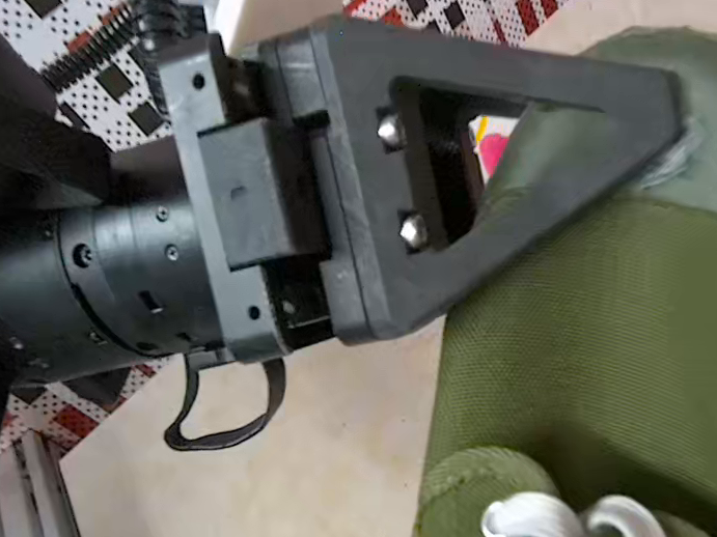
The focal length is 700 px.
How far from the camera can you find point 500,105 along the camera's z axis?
161 millimetres

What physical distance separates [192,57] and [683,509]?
0.130m

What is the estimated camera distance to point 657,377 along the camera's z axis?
135mm

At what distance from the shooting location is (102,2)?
1.895ft

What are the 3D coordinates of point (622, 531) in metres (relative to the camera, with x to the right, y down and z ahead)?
(0.048, 0.045, 0.117)

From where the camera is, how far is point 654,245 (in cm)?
14.1

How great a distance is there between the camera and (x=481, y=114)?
0.171m

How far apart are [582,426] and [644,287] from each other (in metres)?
0.031

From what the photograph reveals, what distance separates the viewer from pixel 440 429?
152 mm

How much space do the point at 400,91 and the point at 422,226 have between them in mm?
27

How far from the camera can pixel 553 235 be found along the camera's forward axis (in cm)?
15.0

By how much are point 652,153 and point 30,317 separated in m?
0.169

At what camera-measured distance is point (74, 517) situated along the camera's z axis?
58.5 centimetres

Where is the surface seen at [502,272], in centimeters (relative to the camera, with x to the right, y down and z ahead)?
(3.3, 0.1, 15.5)

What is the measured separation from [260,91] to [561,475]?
0.330ft

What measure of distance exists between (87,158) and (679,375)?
0.497ft

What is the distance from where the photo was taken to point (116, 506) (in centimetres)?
55.8

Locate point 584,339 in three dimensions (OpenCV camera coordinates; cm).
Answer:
(5.0, 1.4, 14.4)
